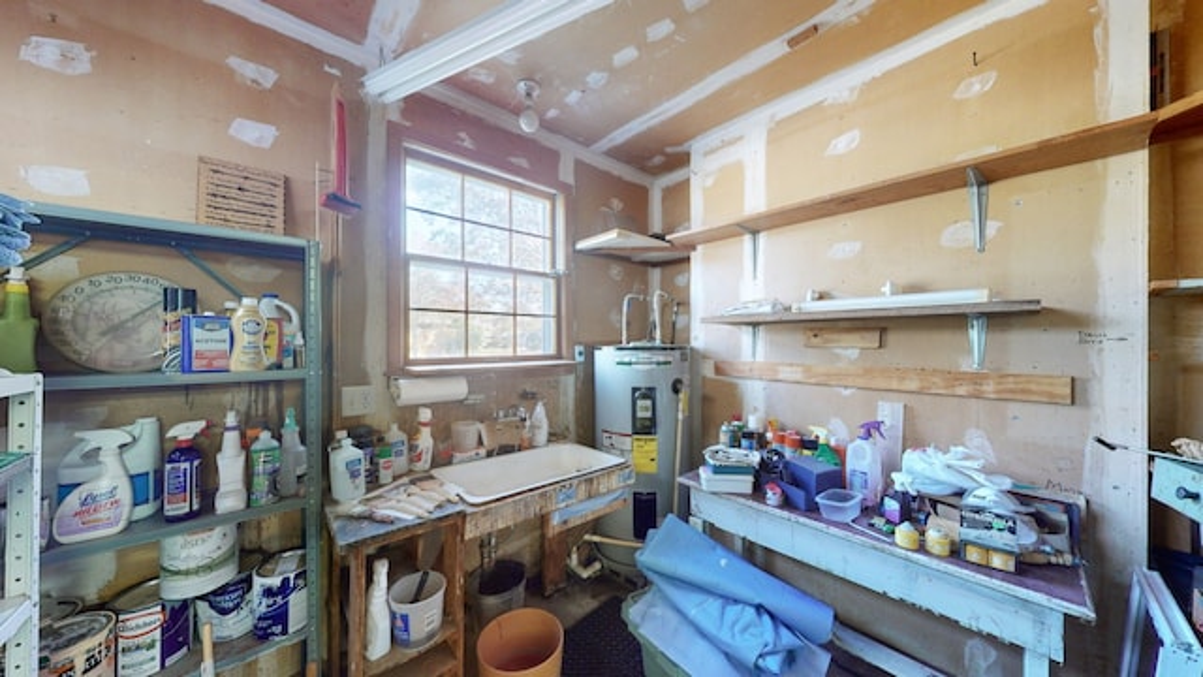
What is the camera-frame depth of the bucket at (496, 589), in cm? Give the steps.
Opposite edges: (523, 562), (480, 627)
Real size across the line of sight ≈ 36.4 cm
Apparent size = √((523 - 480)² + (627 - 562)²) = 78 px
Focal length ≈ 390 px
Depth = focal length × real size / apparent size = 390 × 36.4 / 78 = 182.0 cm
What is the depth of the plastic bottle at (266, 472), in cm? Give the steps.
Opposite edges: (264, 429), (264, 505)
Real size across the line of sight ≈ 23.1 cm
Apparent size = 505 - 429 = 76 px
Depth = focal length × real size / apparent size = 390 × 23.1 / 76 = 118.5 cm
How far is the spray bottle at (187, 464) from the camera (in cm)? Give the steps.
Opposite edges: (187, 421), (181, 520)
Real size across the line of sight ≈ 27.6 cm
Apparent size = √((187 - 181)² + (520 - 421)²) = 99 px
Depth = focal length × real size / apparent size = 390 × 27.6 / 99 = 108.7 cm
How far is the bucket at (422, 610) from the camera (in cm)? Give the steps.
Opposite edges: (418, 572), (417, 647)
Real size across the line of sight ≈ 24.3 cm
Apparent size = √((418 - 417)² + (647 - 572)²) = 75 px
Depth = focal length × real size / apparent size = 390 × 24.3 / 75 = 126.4 cm
